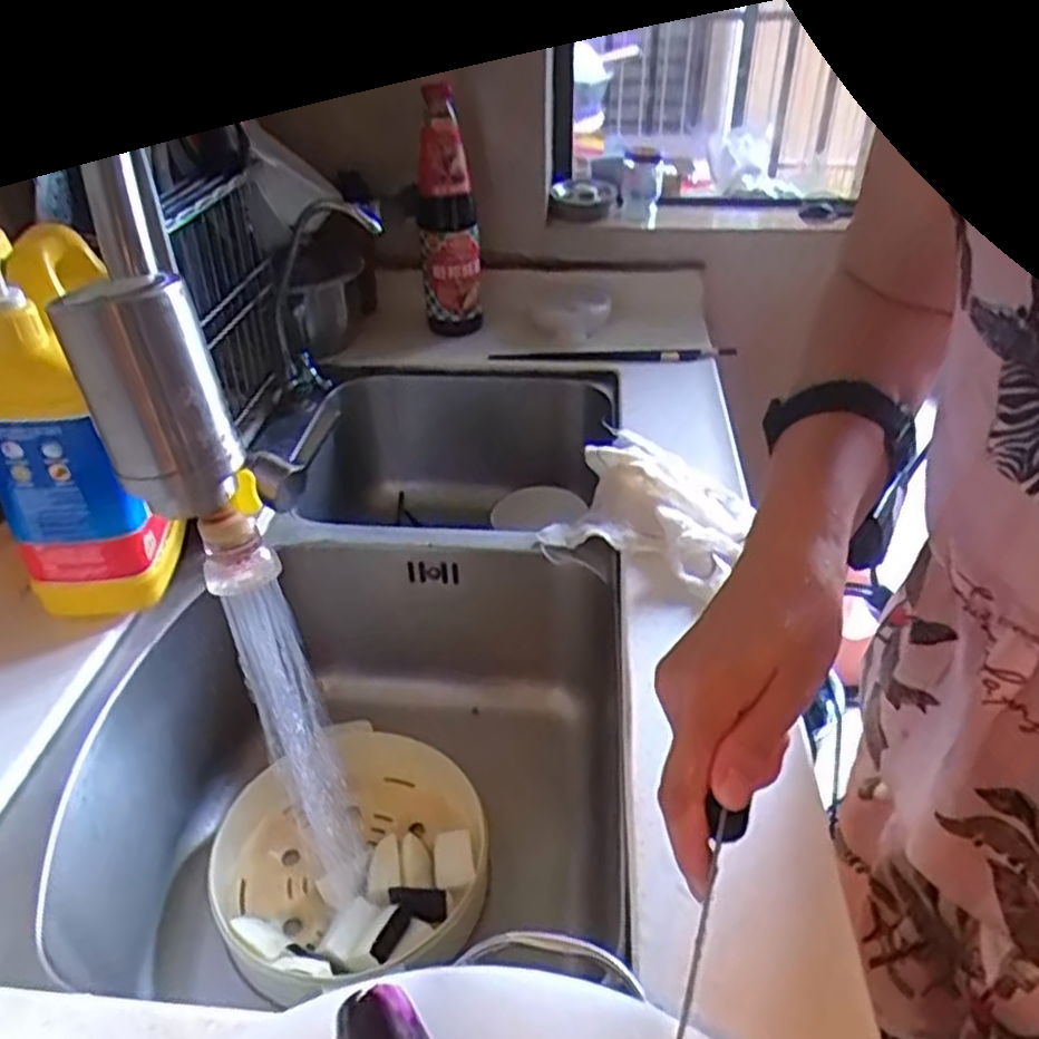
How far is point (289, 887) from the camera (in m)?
0.577
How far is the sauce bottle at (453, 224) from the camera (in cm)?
88.0
